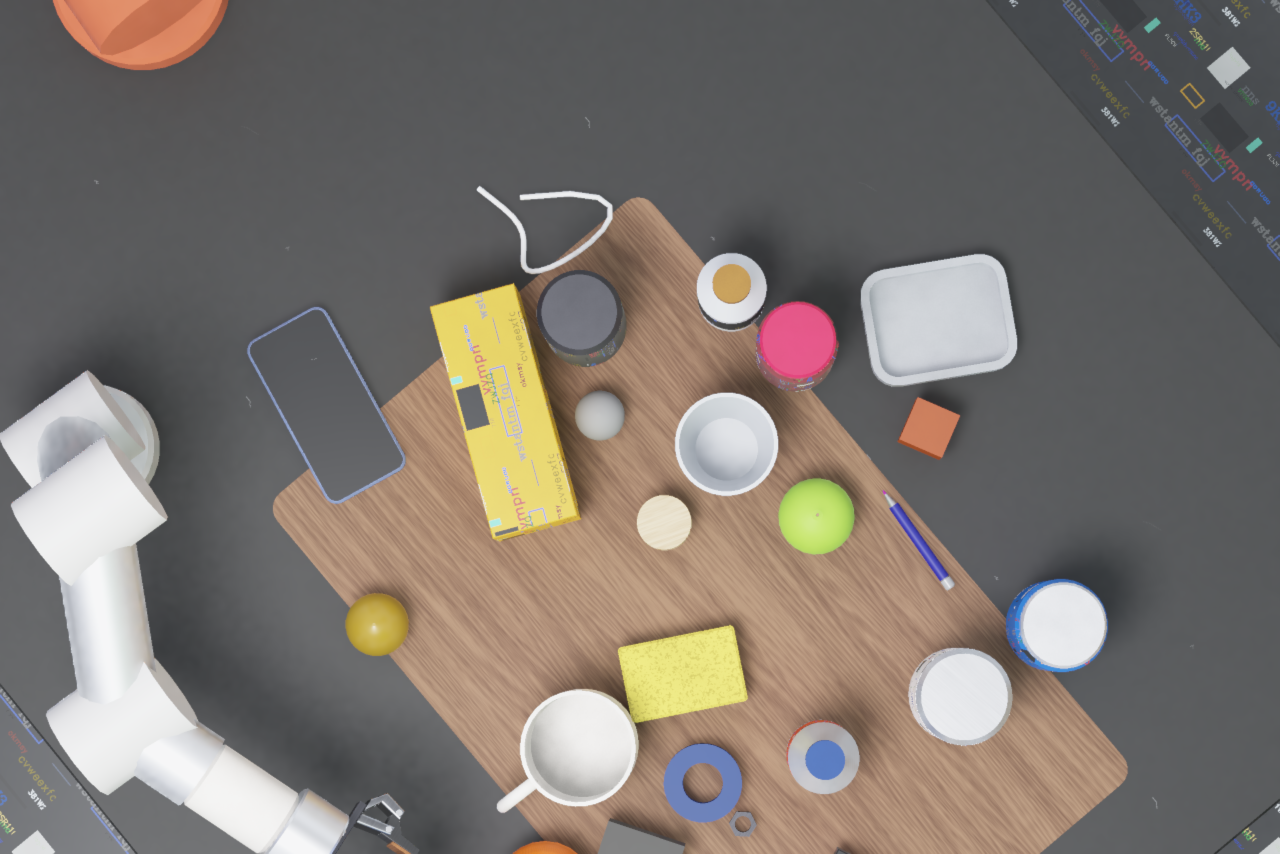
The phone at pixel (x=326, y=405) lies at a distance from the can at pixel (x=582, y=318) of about 0.25 m.
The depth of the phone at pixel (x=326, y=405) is 2.73 m.
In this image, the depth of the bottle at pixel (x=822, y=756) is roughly 2.58 m.
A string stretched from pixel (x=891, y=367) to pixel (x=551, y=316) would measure 0.29 m.
